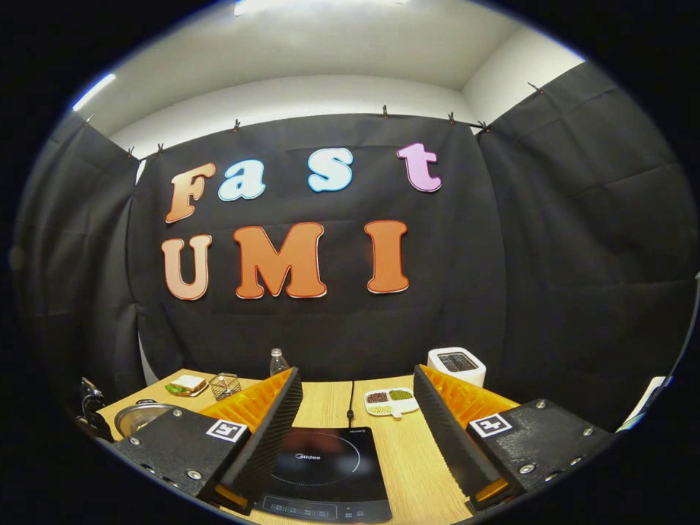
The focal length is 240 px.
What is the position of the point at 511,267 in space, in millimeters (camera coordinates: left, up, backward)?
(-689, -19, -826)

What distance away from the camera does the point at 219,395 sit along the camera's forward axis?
1.756 ft

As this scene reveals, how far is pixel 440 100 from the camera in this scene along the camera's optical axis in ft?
4.267

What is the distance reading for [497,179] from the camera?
88.3 centimetres

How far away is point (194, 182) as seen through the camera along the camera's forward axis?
0.850 m

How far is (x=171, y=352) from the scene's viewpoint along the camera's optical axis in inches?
32.05

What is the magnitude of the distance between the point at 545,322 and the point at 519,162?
2.605 feet

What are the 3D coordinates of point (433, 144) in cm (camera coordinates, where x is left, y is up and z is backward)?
(-39.4, 63.8, -92.9)

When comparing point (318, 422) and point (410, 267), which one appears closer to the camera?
point (318, 422)

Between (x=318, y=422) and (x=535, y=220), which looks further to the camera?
(x=535, y=220)

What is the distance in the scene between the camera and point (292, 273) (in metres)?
0.852

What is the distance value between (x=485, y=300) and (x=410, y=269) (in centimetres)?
36.4

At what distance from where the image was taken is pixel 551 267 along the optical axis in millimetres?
650

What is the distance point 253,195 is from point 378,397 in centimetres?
96.1

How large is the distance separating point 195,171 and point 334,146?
67.5 cm

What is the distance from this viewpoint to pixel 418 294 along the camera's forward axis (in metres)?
0.857

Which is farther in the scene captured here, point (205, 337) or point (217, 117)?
point (217, 117)
